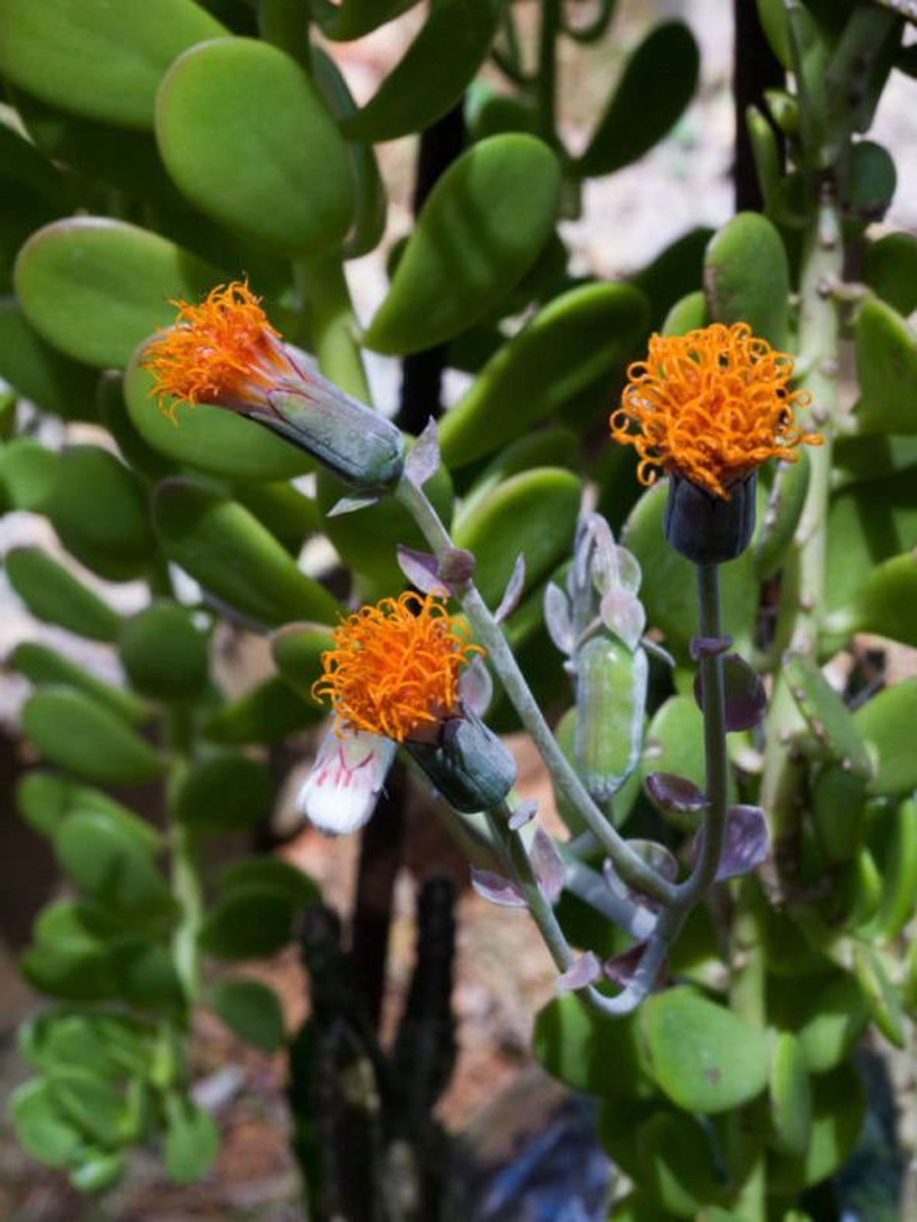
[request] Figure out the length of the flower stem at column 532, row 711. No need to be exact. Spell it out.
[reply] fifty millimetres
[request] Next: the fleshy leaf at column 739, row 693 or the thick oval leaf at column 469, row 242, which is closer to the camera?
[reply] the fleshy leaf
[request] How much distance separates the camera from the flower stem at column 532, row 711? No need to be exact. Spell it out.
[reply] one hundred eighty-seven millimetres
